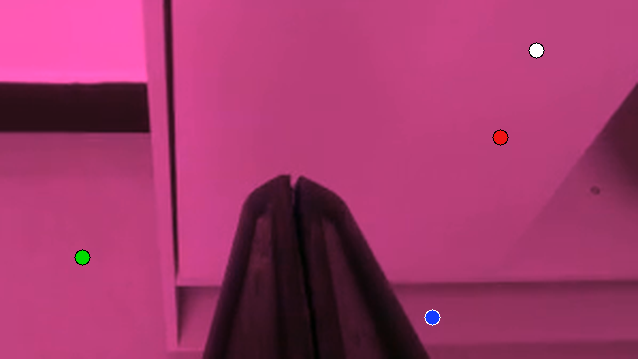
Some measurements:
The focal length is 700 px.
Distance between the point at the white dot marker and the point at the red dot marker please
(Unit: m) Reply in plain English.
The actual distance between the point at the white dot marker and the point at the red dot marker is close to 0.073m.
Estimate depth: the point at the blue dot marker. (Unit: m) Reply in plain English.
The point at the blue dot marker has a depth from the camera of 0.711m.
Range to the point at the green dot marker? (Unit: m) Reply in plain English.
From where the picture was taken, the point at the green dot marker is about 0.687m away.
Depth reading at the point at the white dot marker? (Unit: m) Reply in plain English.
The depth of the point at the white dot marker is 0.398m.
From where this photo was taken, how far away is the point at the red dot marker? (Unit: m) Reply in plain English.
The point at the red dot marker appears at a camera distance of 0.457m.
